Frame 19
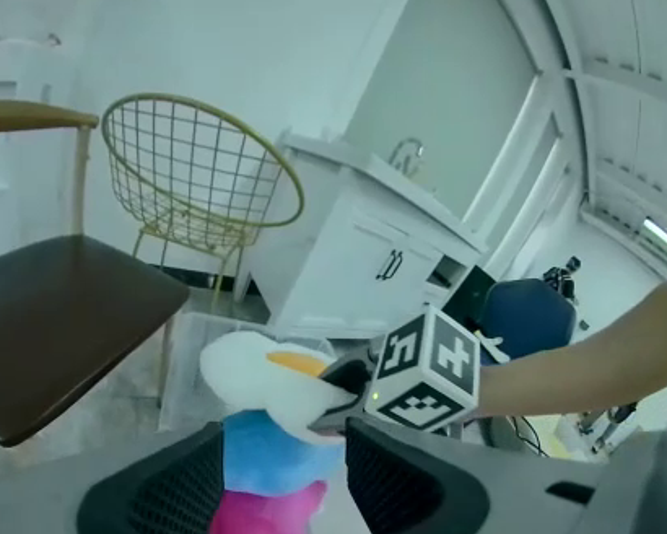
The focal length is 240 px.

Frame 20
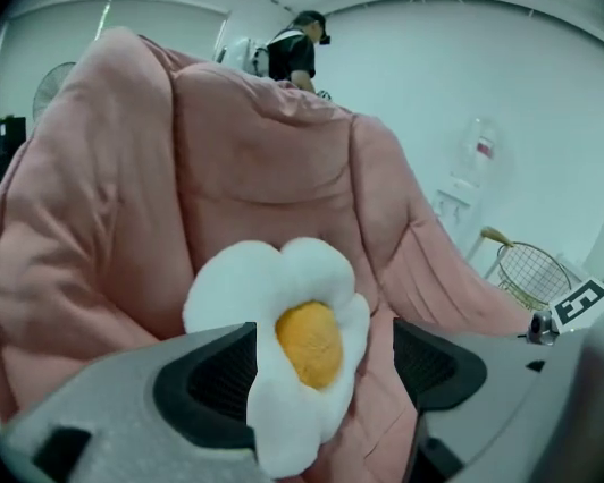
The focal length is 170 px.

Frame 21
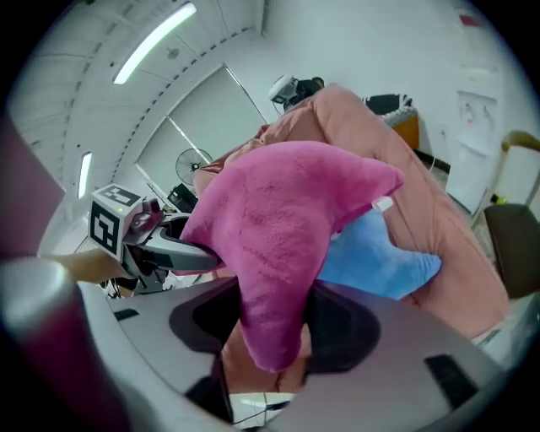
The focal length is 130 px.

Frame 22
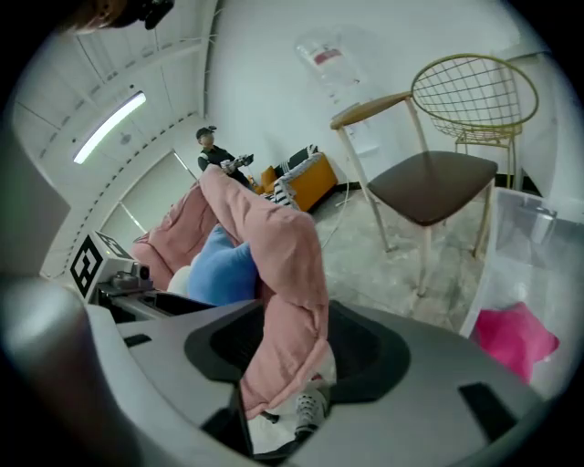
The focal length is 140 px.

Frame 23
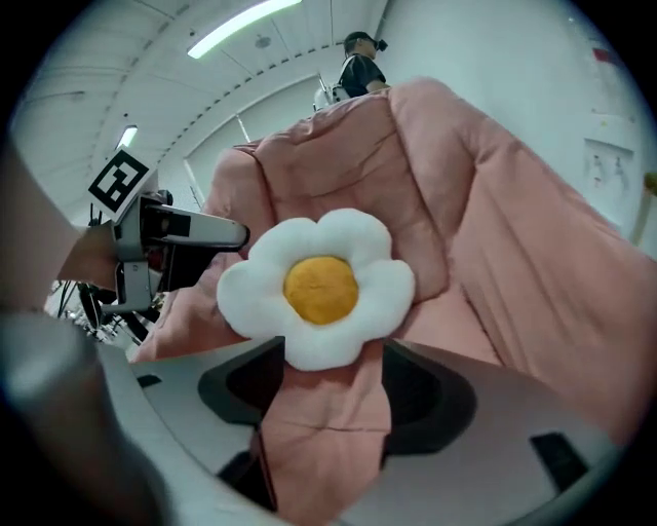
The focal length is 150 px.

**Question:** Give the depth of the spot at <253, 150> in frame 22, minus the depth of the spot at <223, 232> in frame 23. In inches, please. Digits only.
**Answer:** 83.0

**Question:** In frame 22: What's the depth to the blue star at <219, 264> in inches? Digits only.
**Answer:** 11.8

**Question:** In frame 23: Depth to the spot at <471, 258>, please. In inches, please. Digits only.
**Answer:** 7.0

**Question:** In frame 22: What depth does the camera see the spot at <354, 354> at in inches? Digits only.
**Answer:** 2.5

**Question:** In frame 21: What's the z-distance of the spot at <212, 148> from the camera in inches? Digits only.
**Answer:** 108.7

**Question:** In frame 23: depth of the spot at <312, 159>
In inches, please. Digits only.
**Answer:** 12.4

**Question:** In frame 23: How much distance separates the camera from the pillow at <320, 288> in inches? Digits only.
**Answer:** 9.6

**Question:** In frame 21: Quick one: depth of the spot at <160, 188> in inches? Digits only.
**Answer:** 119.3

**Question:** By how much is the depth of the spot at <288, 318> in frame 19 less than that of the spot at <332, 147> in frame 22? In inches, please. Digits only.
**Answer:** 15.9

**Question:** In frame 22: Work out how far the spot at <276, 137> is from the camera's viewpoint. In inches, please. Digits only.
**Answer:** 63.3

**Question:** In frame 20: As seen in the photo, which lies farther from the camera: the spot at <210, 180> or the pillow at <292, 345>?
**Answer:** spot at <210, 180>

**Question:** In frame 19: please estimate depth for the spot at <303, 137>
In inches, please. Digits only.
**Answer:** 32.9

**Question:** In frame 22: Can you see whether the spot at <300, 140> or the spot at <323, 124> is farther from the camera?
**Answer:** spot at <300, 140>

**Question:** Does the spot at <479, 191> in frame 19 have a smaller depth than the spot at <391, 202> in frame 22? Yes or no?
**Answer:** no

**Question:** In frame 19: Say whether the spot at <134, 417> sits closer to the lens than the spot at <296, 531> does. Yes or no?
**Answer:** no

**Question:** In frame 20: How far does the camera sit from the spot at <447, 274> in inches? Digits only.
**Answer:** 11.2

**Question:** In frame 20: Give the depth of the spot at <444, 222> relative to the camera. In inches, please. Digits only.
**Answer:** 35.6

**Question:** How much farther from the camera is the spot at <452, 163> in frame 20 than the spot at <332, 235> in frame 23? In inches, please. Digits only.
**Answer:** 22.0

